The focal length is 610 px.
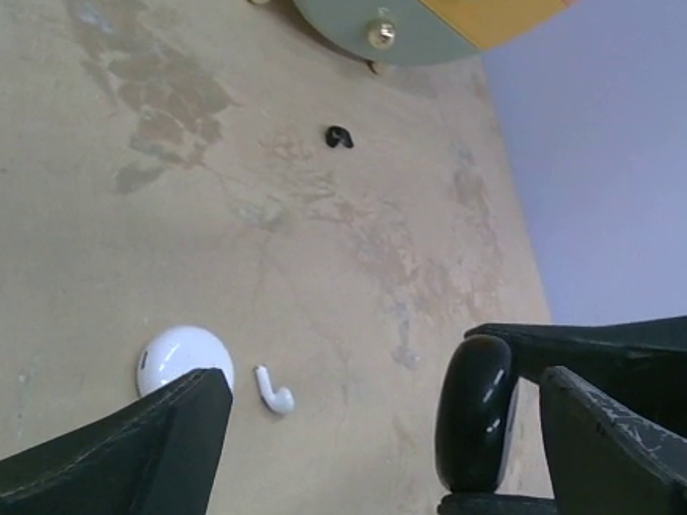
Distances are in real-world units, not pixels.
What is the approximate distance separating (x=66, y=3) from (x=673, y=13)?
2.186 ft

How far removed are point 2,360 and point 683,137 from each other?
71.4 centimetres

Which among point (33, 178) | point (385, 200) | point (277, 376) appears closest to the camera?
point (33, 178)

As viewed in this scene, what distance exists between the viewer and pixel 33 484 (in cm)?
8.2

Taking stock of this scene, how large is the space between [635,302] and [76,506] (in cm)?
74.8

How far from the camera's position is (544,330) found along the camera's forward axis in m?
0.19

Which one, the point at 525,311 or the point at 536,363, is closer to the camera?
the point at 536,363

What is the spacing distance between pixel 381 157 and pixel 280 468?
0.945ft

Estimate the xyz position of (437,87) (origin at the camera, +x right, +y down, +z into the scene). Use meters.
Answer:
(0.105, -0.188, 0.674)

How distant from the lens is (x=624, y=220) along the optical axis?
0.73 m

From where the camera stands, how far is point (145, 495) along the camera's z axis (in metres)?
0.10

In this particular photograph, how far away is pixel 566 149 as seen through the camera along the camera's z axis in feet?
2.54

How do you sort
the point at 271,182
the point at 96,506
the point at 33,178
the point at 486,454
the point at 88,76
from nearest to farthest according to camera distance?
the point at 96,506, the point at 486,454, the point at 33,178, the point at 88,76, the point at 271,182

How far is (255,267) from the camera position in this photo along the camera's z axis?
1.254ft

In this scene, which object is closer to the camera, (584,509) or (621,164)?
(584,509)

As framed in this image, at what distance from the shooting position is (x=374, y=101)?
55.6cm

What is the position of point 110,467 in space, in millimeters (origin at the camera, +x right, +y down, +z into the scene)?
(-34, 31, 93)

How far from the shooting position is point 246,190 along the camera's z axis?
0.39m

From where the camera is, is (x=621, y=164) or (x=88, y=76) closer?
(x=88, y=76)

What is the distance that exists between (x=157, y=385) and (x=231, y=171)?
0.497 ft

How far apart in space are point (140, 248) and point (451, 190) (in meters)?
0.38

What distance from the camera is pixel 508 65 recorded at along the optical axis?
82.2 centimetres

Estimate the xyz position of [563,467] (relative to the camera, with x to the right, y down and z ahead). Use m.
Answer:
(0.044, 0.042, 0.117)
